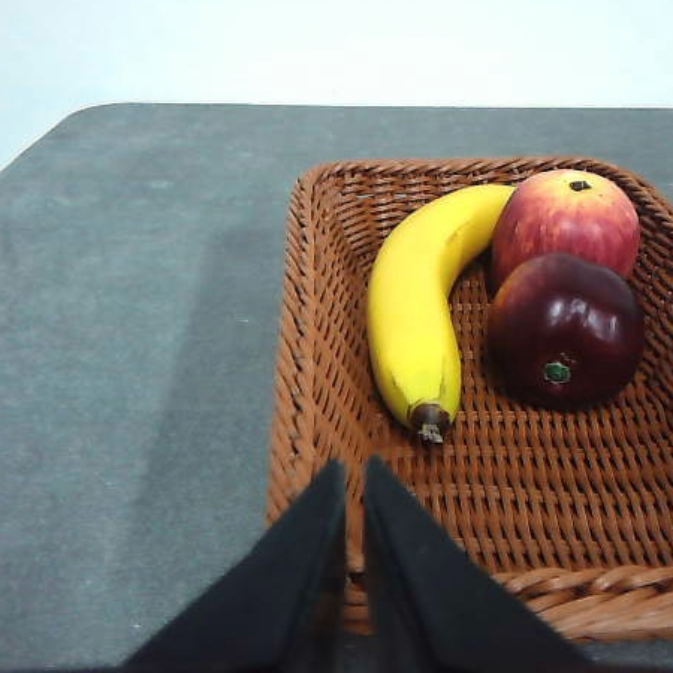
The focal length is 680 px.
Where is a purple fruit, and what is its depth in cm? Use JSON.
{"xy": [564, 331], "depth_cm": 26.7}
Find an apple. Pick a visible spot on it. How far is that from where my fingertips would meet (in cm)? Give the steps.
Where the fingertips would meet: pixel (360, 477), depth ≈ 12.3 cm
Apple: pixel (567, 223), depth ≈ 31.3 cm
Ahead = object depth − fingertip depth = 31.3 − 12.3 = 19.0 cm
Right of the fingertips ≈ 9.7 cm
Down from the fingertips ≈ -7.2 cm
Total distance = √(ahead² + right² + down²) = √(19.0² + 9.7² + (-7.2)²) = 22.5 cm
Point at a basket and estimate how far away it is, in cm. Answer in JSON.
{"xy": [316, 406], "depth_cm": 22.4}
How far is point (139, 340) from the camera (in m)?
0.353
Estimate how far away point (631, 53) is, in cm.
68.1
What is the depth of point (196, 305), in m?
0.382
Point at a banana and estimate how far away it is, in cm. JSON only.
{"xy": [418, 304], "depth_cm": 29.0}
